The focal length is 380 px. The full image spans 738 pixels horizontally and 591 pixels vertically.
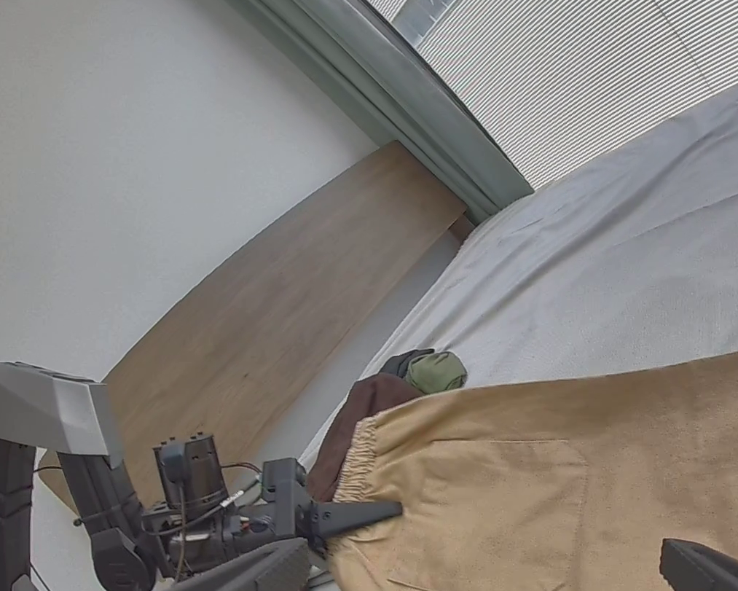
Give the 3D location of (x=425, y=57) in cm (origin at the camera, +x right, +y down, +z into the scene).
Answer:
(15.6, -86.7, 128.1)

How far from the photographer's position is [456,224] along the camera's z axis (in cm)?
143.6

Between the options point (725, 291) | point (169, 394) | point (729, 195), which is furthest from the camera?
point (169, 394)

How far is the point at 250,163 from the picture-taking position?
1.241m

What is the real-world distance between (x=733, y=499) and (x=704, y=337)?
153mm

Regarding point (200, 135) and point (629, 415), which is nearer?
point (629, 415)

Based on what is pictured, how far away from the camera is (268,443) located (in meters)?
0.930

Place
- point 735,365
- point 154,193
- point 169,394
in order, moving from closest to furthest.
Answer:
point 735,365, point 169,394, point 154,193

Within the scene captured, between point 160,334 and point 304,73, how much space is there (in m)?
1.120

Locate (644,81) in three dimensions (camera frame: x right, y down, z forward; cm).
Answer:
(74.0, -66.5, 84.3)

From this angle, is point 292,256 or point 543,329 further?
point 292,256

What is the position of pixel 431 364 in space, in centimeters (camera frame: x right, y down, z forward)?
(9.0, 10.0, 54.3)

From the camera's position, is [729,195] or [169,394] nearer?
[729,195]

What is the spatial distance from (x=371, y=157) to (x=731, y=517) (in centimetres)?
141.5

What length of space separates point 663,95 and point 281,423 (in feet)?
4.616

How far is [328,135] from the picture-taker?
4.593 ft

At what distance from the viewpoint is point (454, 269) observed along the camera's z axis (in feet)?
3.728

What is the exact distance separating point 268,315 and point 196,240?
31.1 centimetres

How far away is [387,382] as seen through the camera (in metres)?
0.585

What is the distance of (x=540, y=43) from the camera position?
3.252ft

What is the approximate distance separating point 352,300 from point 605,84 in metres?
1.010

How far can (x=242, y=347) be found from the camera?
990mm

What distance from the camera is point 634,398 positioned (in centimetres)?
20.6
